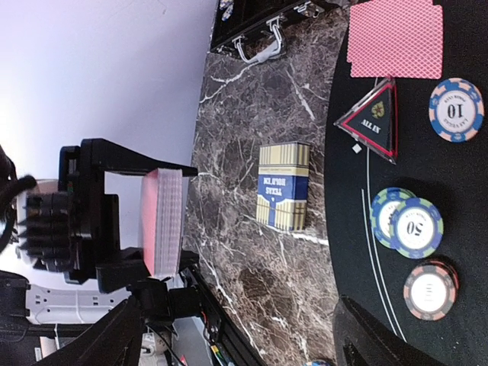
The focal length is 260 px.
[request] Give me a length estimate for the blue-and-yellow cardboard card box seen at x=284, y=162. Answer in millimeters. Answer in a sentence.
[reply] The estimated length of the blue-and-yellow cardboard card box seen at x=284, y=162 is 89 mm.
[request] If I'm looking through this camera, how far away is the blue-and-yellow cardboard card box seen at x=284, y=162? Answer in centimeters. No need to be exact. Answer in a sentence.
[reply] From where the picture was taken, the blue-and-yellow cardboard card box seen at x=284, y=162 is about 27 cm away.
